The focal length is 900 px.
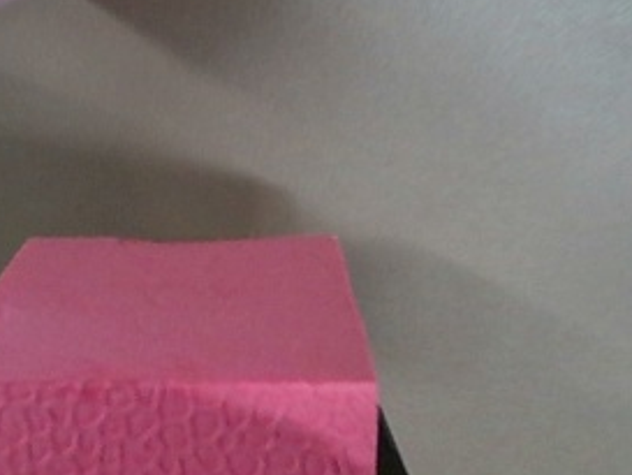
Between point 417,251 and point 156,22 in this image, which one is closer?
point 156,22

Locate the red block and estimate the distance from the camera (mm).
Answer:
(158,434), 116 mm

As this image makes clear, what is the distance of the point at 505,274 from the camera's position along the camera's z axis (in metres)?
0.208

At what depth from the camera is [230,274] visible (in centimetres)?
15.1

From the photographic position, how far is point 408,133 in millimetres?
196

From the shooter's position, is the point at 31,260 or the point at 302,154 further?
the point at 302,154

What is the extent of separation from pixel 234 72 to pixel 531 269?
80mm

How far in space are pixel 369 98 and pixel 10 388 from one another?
10.6 centimetres

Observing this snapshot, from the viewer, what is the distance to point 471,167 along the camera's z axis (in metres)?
0.199

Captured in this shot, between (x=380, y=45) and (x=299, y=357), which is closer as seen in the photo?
(x=299, y=357)

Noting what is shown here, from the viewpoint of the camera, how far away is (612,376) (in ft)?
0.716

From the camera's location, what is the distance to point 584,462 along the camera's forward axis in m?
0.227

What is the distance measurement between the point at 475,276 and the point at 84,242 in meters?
0.089

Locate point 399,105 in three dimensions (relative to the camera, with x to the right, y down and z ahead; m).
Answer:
(0.018, -0.029, 0.193)

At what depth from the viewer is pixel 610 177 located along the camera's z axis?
20.0 centimetres

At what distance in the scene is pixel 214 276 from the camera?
150mm

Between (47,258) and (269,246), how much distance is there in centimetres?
4.0

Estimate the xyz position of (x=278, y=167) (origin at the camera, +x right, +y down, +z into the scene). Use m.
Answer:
(-0.008, -0.016, 0.198)
